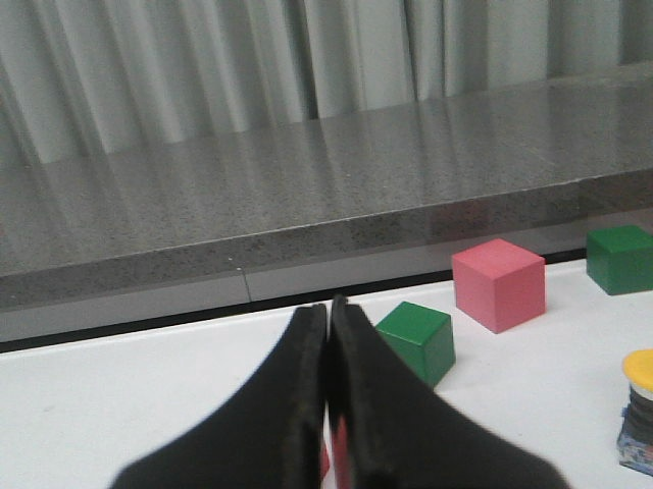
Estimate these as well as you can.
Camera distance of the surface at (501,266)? 0.470 m or so.
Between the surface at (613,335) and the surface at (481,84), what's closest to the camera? The surface at (613,335) is closest.
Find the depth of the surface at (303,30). Around 1.128 m.
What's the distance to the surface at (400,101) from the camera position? About 1.160 m.
